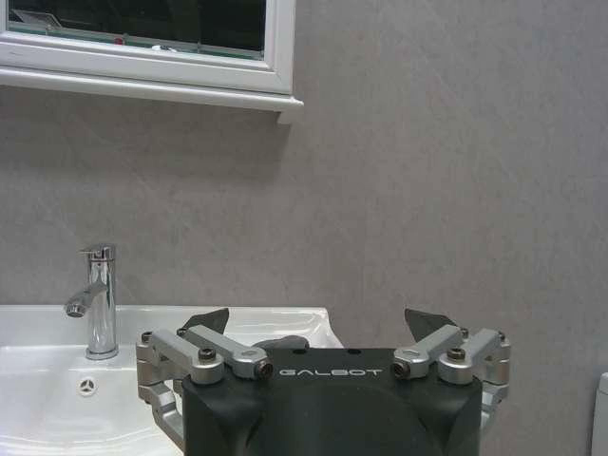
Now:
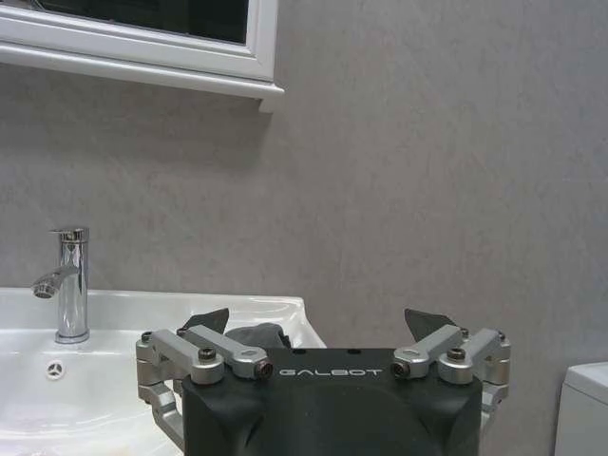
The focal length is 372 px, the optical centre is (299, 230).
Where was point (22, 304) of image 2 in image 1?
[53, 321]
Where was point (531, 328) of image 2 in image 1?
[561, 333]
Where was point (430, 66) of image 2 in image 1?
[449, 70]
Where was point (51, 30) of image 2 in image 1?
[76, 55]
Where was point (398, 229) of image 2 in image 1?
[420, 236]
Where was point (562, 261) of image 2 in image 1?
[592, 264]
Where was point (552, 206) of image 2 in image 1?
[579, 207]
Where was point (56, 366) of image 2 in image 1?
[88, 382]
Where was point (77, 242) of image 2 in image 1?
[104, 260]
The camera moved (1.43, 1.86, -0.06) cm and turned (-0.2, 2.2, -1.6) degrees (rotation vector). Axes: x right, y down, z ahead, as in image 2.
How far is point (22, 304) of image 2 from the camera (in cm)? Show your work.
Same point in image 1: (53, 321)
Lens distortion: small
With the camera's turn undone = (53, 321) rotated by (0.2, -2.2, 1.6) degrees = (30, 315)
Parallax in y = 315 - 304 = 11 px
Pixels from centre = 315 - 230 = 85 px
Depth = (focal length * move down - pixels from centre * move ahead) / parallax = (372 * 1.86 - 85 * (-0.06)) / 11 = (691.92 - (-5.1)) / 11 = 697.02 / 11 = 63.4 cm
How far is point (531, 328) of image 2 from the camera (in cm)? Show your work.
Same point in image 1: (561, 333)
Lens distortion: small
With the camera's turn undone = (561, 333) rotated by (0.2, -2.2, 1.6) degrees = (537, 336)
Parallax in y = 336 - 328 = 8 px, too small to triangulate
Depth by eye ≈ 88.6 cm
